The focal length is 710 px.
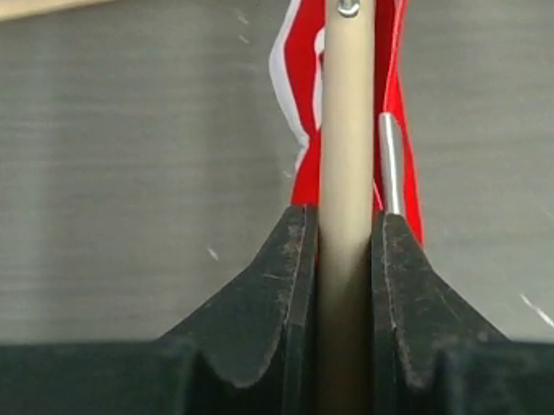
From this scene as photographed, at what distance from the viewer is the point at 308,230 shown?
0.126 metres

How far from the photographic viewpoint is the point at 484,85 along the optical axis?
478 millimetres

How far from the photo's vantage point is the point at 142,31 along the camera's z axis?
1.594ft

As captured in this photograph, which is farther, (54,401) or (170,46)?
(170,46)

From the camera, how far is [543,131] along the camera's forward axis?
0.471 m

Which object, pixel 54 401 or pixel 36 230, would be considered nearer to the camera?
pixel 54 401

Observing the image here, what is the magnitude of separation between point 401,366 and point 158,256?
0.395 meters

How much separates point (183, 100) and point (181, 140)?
0.029 m

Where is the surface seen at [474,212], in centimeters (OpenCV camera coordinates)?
(13.2, 0.3, 45.9)

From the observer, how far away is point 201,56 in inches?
18.98

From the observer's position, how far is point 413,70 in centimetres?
48.0

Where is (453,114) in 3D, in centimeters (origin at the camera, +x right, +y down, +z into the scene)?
(12.2, -6.4, 47.4)

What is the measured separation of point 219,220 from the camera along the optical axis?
45.8 centimetres

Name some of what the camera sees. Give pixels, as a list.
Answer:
- hanger (349,108)
- small metal clip (388,163)

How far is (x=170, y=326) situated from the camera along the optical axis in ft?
1.458

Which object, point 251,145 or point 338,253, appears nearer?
point 338,253

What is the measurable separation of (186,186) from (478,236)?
19.3 cm

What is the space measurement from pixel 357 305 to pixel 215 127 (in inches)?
14.28
